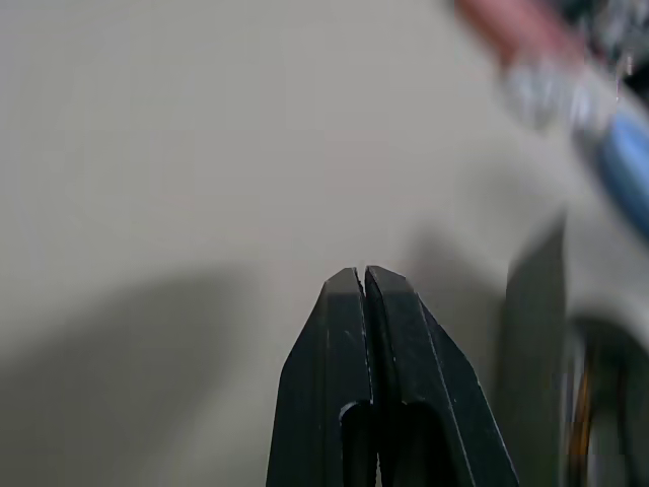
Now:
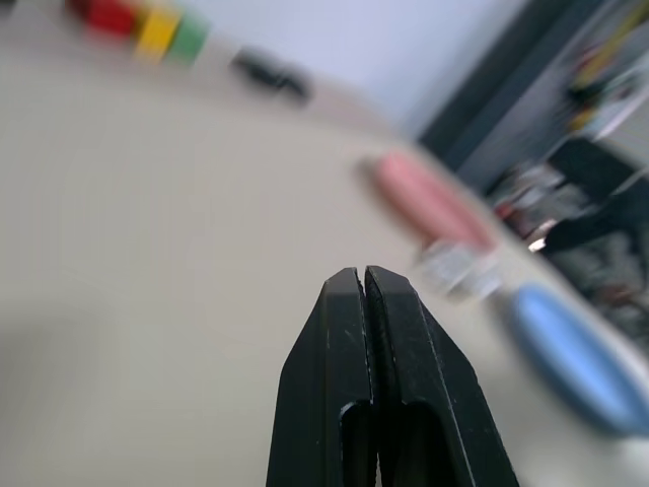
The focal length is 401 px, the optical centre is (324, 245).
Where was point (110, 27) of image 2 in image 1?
out of view
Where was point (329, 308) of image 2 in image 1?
on the gripper
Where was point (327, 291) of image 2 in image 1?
on the gripper
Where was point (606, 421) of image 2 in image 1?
out of view
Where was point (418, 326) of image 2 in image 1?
on the gripper
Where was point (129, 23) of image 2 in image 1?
out of view
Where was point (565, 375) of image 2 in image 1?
out of view
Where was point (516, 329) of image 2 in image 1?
[605, 172]
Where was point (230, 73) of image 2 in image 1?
out of view
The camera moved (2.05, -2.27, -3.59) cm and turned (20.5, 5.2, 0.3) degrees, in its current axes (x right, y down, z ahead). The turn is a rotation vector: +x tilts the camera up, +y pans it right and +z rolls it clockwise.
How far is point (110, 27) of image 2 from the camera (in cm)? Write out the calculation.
In image 1: out of view, so can't triangulate
Depth: about 37.0 cm
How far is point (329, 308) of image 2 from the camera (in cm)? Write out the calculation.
In image 1: it moves with the camera, so can't triangulate
Depth: about 7.5 cm
